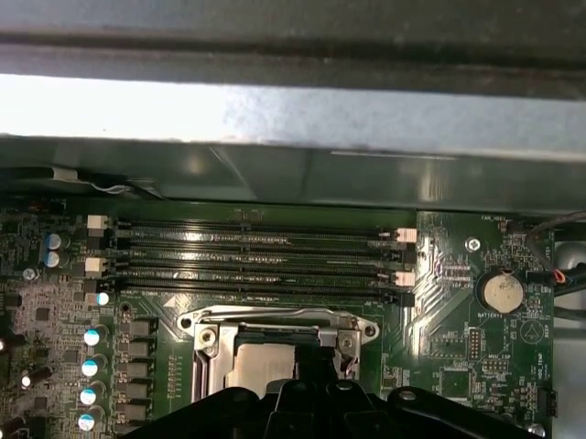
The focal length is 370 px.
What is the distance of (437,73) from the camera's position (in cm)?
4.0

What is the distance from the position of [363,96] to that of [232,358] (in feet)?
0.540

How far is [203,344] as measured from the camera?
0.179 metres

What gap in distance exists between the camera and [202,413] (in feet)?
0.317

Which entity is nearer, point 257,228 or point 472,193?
point 472,193

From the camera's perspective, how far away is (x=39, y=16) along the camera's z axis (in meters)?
0.039

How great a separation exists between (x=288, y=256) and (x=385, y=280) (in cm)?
5.0

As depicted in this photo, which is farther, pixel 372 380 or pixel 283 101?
pixel 372 380

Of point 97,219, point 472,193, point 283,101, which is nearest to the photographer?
point 283,101

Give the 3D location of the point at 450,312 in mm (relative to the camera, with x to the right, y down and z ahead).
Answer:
(82, 46, 187)

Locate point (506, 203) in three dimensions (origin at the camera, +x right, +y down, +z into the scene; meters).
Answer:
(0.095, -0.009, 0.158)

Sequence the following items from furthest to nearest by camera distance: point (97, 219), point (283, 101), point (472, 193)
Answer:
point (97, 219) → point (472, 193) → point (283, 101)

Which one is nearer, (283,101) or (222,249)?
(283,101)

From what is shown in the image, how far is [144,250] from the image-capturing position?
0.185 m

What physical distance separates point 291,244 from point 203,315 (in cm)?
5.7

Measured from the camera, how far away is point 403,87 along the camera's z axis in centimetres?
4.0

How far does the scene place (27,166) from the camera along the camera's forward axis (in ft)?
0.447

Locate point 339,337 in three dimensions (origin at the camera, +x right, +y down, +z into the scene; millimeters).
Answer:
(24, 56, 179)

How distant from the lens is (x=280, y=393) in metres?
0.109

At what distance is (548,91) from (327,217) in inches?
5.85

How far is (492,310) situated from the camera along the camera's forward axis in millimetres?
186

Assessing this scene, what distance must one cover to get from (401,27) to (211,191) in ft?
0.455

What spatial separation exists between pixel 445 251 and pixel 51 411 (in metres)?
0.218
